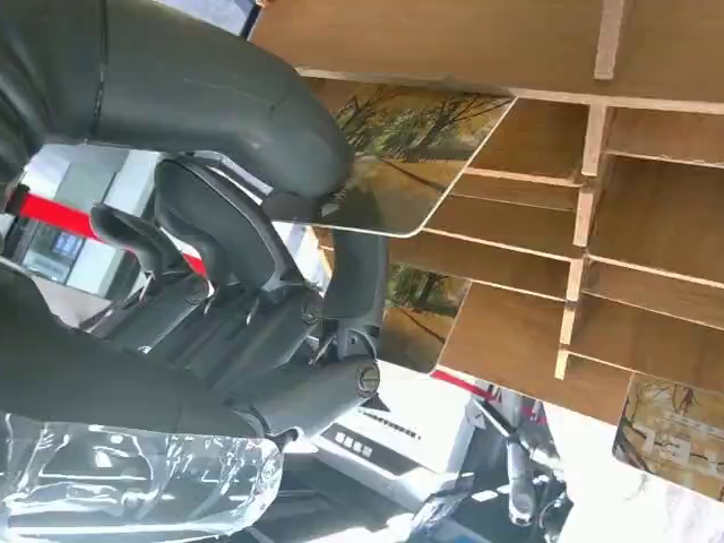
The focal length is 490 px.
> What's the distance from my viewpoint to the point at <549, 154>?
11.8 cm
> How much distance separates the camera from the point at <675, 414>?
14.3 cm
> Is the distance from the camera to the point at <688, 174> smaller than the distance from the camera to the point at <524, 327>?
Yep
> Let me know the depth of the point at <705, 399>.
14.2 cm
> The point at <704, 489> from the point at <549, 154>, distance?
9.7 cm
